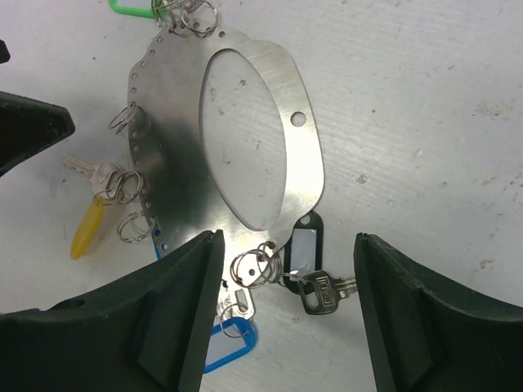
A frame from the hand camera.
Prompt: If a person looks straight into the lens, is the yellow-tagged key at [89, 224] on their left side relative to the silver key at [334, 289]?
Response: no

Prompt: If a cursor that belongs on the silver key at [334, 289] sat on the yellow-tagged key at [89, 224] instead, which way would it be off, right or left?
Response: left

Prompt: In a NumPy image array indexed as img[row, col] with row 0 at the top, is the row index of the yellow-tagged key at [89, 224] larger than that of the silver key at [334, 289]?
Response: no

